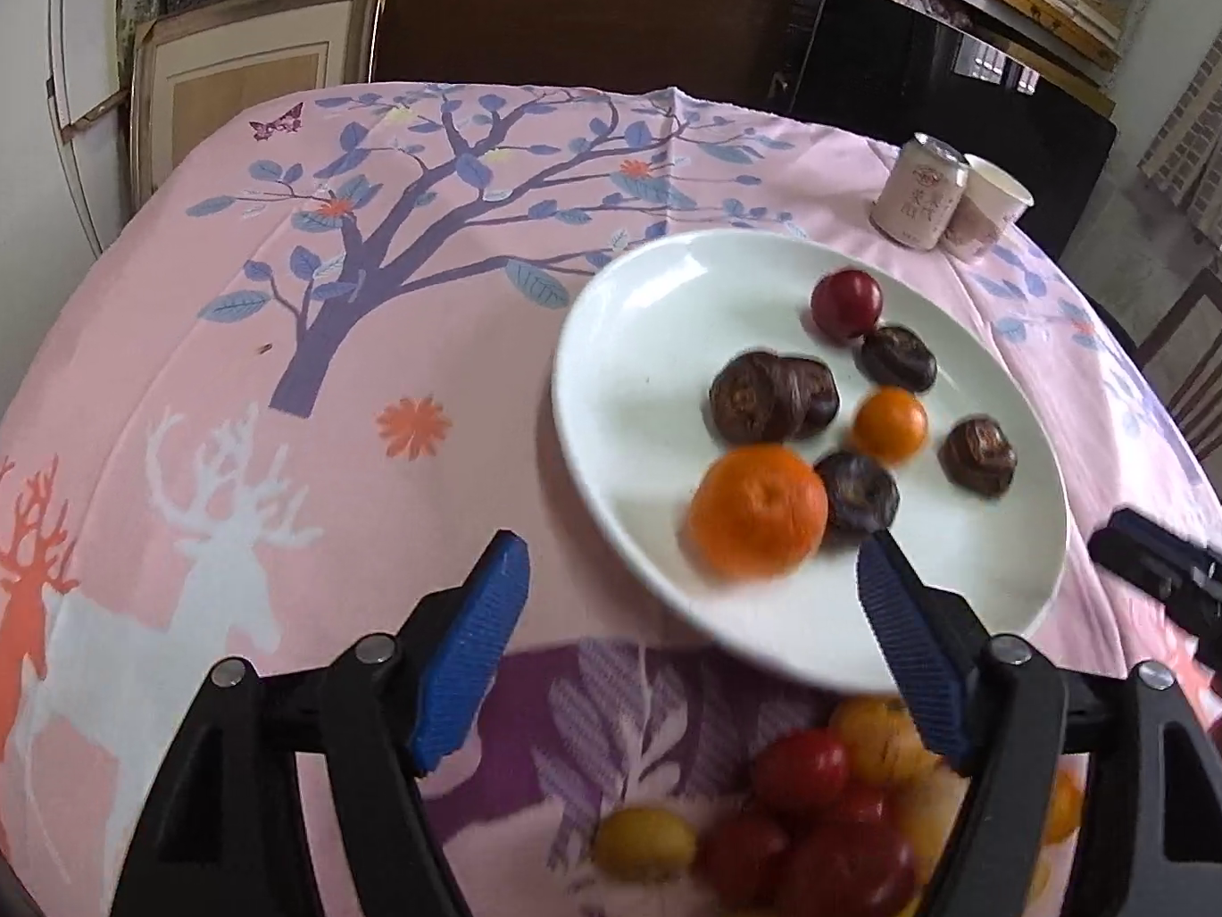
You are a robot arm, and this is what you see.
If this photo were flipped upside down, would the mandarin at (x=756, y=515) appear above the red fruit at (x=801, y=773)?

no

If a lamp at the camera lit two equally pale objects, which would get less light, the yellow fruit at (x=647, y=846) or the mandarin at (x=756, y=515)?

the mandarin

